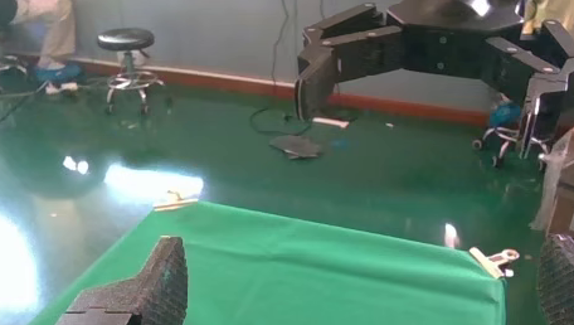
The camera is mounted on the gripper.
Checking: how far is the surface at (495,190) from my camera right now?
256 cm
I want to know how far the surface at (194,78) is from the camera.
379 cm
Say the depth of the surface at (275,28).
346 cm
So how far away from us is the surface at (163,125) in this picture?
324 cm
